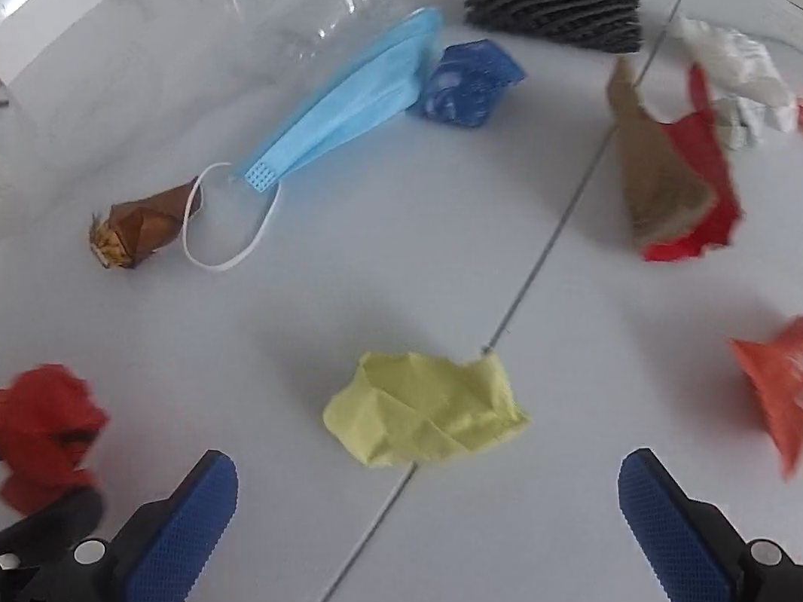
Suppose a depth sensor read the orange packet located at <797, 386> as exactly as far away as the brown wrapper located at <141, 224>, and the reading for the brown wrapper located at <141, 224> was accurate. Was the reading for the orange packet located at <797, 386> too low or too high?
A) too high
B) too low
A)
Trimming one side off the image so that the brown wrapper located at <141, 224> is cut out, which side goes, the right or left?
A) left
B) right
A)
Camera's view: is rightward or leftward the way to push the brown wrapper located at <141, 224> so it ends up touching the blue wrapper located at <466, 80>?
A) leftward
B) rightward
B)
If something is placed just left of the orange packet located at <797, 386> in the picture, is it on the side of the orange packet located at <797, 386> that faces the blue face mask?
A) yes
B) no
A)
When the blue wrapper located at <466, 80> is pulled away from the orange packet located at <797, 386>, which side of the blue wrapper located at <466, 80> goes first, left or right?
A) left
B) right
A)
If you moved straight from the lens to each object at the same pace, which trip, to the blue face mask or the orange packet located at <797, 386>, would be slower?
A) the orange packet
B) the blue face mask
B)
